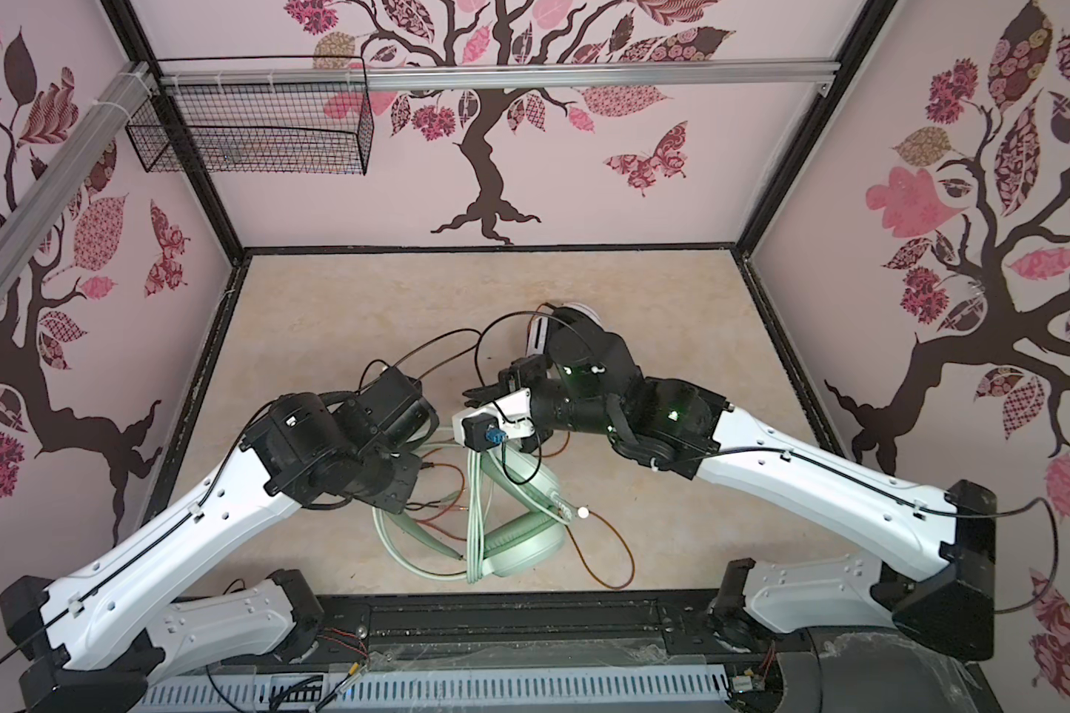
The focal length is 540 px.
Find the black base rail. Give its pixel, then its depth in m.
(627, 626), 0.774 m
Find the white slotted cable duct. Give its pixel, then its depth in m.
(257, 692), 0.715 m
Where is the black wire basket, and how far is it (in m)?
(239, 105), 0.945 m
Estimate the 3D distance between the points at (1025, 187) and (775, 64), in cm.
42.0
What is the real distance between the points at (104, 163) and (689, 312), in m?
1.080
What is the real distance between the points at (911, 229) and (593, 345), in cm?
65.6
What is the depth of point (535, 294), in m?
1.159
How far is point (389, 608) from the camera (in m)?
0.786
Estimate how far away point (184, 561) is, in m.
0.406
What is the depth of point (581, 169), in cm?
113.1
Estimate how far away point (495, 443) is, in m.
0.533
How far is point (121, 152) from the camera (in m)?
0.853
